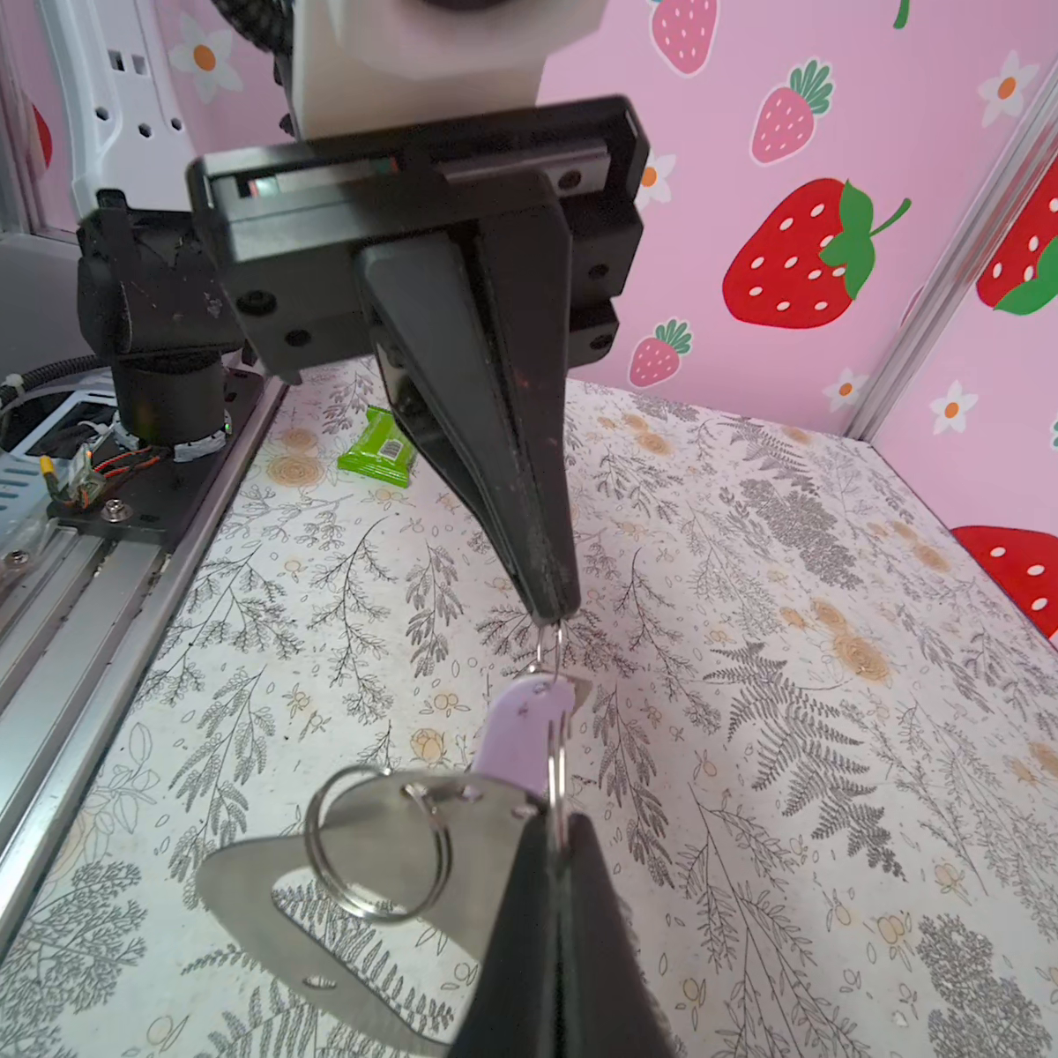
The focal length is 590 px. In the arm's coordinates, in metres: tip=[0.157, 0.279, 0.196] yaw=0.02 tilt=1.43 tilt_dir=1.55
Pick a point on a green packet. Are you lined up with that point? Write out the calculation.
Green packet: at (384, 457)
Where the gripper would land if lowered straight down: below the image
Error right in the image: about -0.085 m
Error up in the image: about 0.355 m
Image right, in the arm's axes = (cos(yaw), sin(yaw)) = (cos(0.02), sin(0.02)) = (1.000, 0.020)
Image up, in the arm's axes = (-sin(yaw), cos(yaw)) = (-0.020, 1.000)
Move = error right * image right + error up * image up = -0.085 * (1.000, 0.020) + 0.355 * (-0.020, 1.000) = (-0.092, 0.353) m
New position = tip + move = (0.157, 0.279) + (-0.092, 0.353) = (0.065, 0.632) m
Length of the move = sqrt((-0.092)^2 + 0.353^2) = 0.365 m
Lined up (within 0.02 m)? 0.365 >= 0.02, so no
